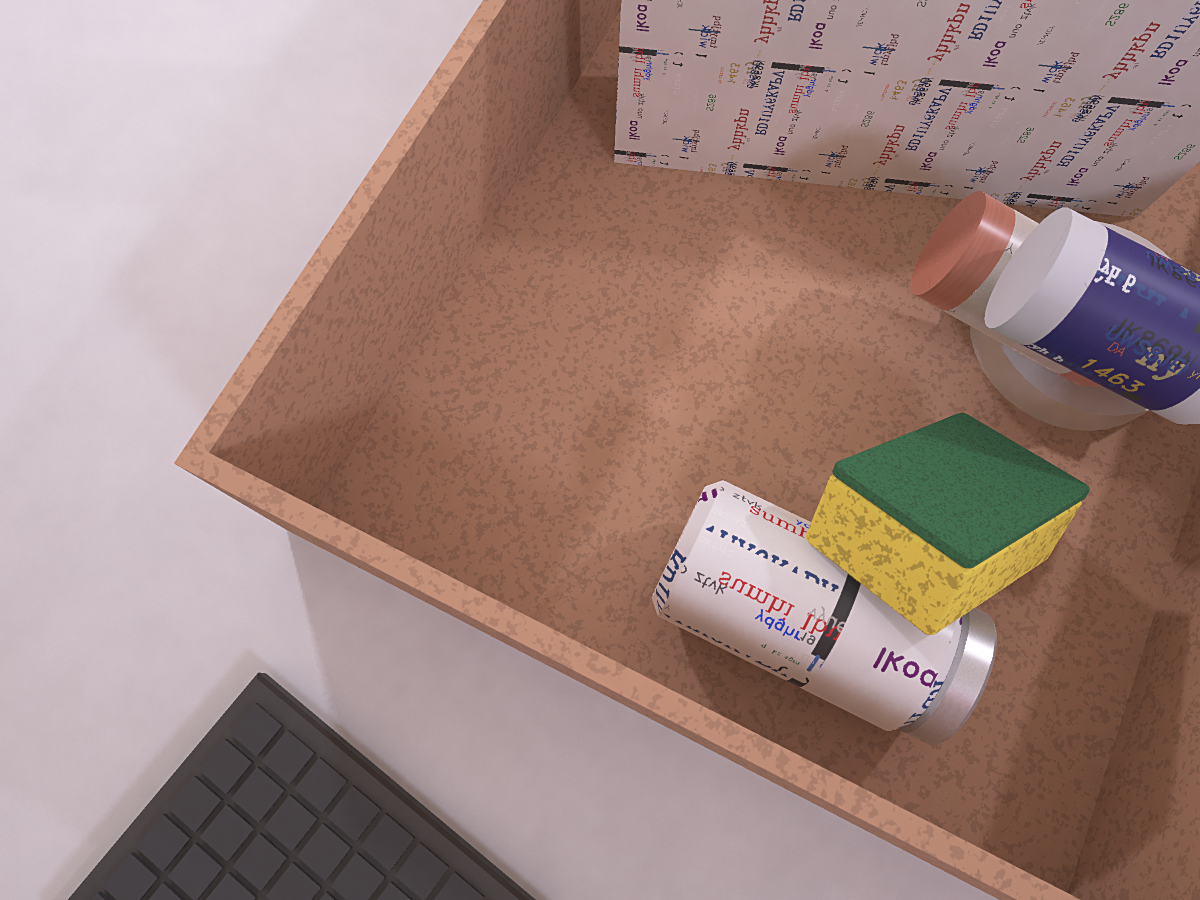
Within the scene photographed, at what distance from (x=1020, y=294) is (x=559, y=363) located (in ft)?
0.705

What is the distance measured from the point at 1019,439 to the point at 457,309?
11.60 inches

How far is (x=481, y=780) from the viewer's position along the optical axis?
39.3 centimetres

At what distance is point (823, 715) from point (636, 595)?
3.99 inches

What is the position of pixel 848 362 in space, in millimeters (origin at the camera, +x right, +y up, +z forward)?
(128, 45, 450)

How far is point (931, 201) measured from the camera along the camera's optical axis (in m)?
0.477

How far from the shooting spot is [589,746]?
397mm

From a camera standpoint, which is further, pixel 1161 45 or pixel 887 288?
pixel 887 288

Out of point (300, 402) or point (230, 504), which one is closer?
point (300, 402)

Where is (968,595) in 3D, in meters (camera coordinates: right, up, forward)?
(0.137, -0.054, 0.324)

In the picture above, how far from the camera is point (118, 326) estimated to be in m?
0.454

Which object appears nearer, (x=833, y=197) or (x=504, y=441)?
(x=504, y=441)

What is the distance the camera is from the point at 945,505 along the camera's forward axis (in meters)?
0.327

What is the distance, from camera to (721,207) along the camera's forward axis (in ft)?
1.558

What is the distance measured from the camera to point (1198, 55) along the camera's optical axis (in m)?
0.364

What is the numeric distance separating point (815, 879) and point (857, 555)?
0.505 ft

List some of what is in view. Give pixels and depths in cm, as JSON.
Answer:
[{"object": "jar", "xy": [818, 620], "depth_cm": 34.8}]

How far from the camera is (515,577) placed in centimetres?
41.6
